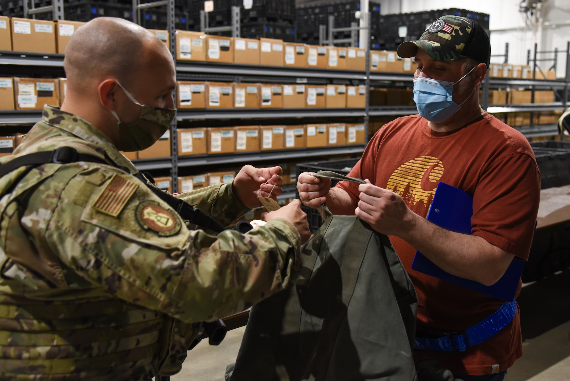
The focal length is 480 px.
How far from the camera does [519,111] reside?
24.9ft

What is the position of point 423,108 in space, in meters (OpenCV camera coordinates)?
(0.42, -0.25, 1.46)

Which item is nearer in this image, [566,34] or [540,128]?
[540,128]

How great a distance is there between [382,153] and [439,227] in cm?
43

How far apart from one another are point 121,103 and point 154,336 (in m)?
0.50

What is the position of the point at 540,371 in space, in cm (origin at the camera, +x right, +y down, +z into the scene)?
(151, 107, 283)

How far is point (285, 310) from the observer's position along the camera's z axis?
4.09 feet

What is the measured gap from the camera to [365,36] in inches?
244

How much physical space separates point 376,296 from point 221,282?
44 cm

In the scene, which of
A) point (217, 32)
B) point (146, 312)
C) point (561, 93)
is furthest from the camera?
point (561, 93)

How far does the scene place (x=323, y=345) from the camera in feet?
3.88

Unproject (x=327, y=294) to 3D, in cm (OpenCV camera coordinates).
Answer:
(11, 26, 120)

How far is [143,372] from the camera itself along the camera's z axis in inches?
39.9

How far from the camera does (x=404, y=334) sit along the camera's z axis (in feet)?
3.65

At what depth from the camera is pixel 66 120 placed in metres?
0.96

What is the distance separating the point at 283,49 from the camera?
4988 mm

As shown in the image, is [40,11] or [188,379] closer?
[188,379]

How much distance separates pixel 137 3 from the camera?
480cm

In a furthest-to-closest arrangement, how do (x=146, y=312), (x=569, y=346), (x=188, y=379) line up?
(x=569, y=346)
(x=188, y=379)
(x=146, y=312)

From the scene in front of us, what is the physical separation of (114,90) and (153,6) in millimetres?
4336

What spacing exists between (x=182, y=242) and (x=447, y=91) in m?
0.96

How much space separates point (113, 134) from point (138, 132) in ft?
0.20

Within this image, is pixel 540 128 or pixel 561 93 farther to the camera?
pixel 561 93
